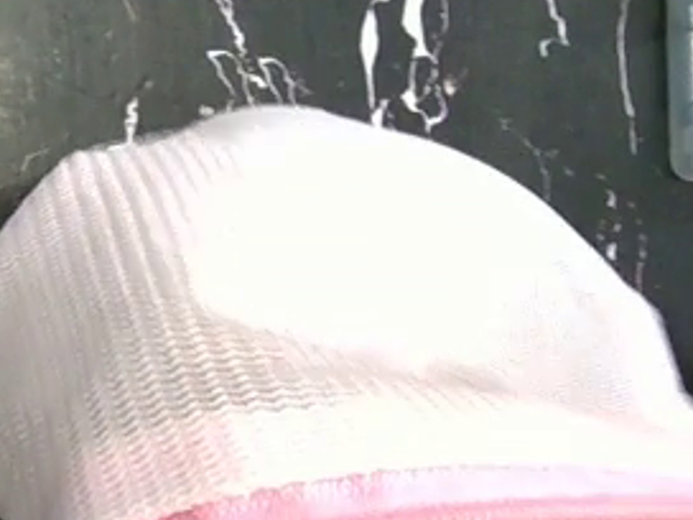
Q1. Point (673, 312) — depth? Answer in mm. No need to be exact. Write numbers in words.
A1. Three hundred forty-four millimetres

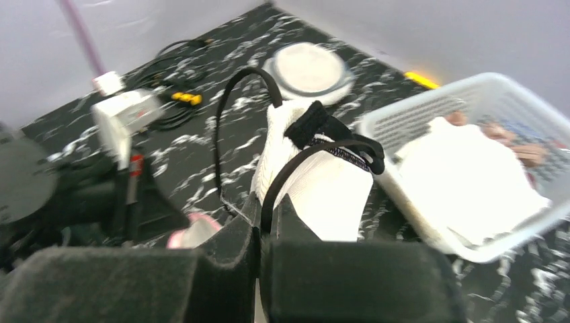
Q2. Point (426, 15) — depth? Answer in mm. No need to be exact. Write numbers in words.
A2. Six hundred twenty-four millimetres

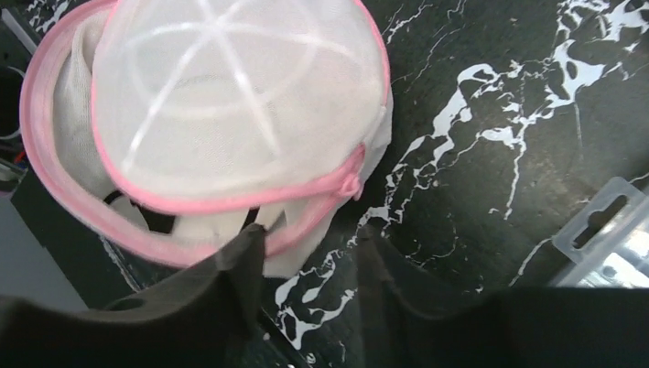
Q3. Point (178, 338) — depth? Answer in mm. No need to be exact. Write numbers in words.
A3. Sixty-six millimetres

